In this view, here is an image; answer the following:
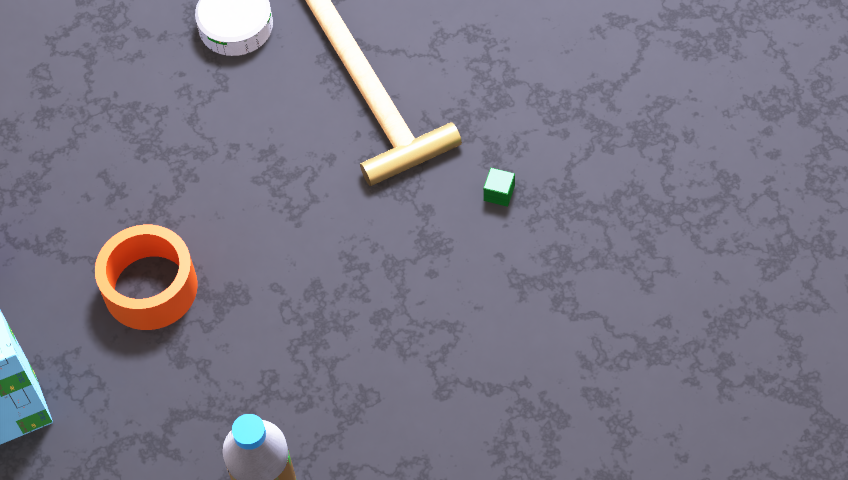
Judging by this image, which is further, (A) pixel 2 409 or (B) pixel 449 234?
(B) pixel 449 234

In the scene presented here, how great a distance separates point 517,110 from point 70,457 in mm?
609

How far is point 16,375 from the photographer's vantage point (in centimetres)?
171.3

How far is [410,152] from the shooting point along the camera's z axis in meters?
1.93

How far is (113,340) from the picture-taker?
186.4cm

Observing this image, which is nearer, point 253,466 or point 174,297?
point 253,466

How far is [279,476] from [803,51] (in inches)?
30.49

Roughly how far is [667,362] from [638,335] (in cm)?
4.2

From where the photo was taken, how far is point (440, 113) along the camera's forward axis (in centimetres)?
198.5

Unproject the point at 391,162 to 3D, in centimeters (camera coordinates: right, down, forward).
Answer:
(-3.5, -8.3, 192.7)

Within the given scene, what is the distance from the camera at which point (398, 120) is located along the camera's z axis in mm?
1953

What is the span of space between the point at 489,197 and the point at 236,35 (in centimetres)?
34.5

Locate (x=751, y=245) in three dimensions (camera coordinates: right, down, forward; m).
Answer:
(0.344, 0.006, 1.887)

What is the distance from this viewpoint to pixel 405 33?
204.0 cm

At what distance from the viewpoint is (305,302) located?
187.6cm

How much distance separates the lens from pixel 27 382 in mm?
1733

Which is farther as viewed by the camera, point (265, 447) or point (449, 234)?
point (449, 234)

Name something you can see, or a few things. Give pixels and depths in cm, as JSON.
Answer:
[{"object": "can", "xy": [234, 25], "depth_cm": 201.2}]
